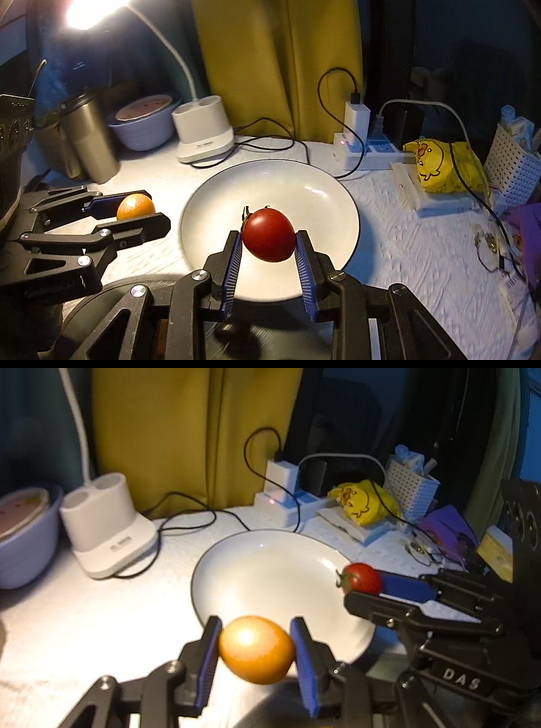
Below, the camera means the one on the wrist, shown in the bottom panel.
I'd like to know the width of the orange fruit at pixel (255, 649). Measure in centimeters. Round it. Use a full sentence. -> The span of the orange fruit at pixel (255, 649) from edge to edge is 4 cm.
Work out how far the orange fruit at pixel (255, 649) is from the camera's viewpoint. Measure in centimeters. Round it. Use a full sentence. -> The estimated depth of the orange fruit at pixel (255, 649) from the camera is 10 cm.
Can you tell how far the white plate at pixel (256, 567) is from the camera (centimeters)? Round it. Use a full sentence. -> The range from the camera to the white plate at pixel (256, 567) is 25 cm.
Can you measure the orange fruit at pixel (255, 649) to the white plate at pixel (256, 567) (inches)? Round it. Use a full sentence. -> A string stretched from the orange fruit at pixel (255, 649) to the white plate at pixel (256, 567) would measure 6 in.
